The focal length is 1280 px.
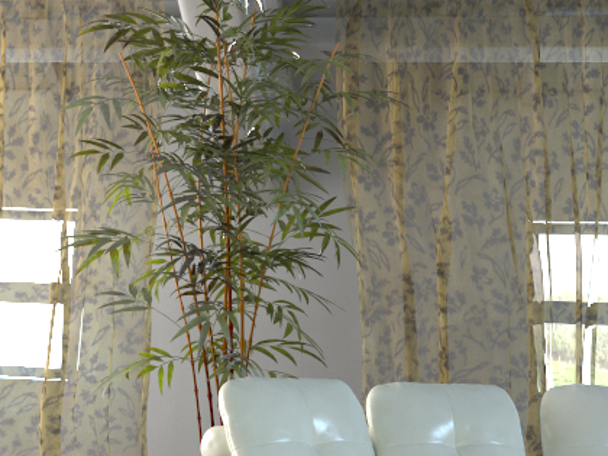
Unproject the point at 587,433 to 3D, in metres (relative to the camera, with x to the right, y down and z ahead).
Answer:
(0.84, 0.61, 3.92)

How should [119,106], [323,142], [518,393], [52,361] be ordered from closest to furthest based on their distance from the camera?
1. [119,106]
2. [323,142]
3. [518,393]
4. [52,361]

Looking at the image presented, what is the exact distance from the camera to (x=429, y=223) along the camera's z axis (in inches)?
487

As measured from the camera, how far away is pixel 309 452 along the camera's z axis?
3.65 metres

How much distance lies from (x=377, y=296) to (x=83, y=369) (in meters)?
3.22

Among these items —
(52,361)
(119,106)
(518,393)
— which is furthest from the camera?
(52,361)

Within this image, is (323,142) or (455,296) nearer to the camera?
(323,142)

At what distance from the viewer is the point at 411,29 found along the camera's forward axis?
12.4 meters

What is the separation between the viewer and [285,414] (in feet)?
12.0

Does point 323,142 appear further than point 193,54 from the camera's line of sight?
Yes

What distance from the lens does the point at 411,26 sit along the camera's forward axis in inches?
488

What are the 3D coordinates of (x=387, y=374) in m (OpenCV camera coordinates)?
(0.76, 1.35, 12.06)

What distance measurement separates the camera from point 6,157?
1422 centimetres

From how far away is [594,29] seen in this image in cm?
1169

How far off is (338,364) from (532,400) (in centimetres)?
948

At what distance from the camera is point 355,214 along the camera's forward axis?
11795mm

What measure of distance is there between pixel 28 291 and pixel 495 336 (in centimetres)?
523

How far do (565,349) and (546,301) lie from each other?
2.21ft

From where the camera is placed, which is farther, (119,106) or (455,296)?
(455,296)

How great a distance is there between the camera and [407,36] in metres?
12.1

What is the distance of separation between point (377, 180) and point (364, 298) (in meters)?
1.42

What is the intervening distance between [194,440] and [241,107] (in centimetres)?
271

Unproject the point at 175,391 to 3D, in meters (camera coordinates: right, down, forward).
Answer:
(-0.69, 0.87, 6.88)
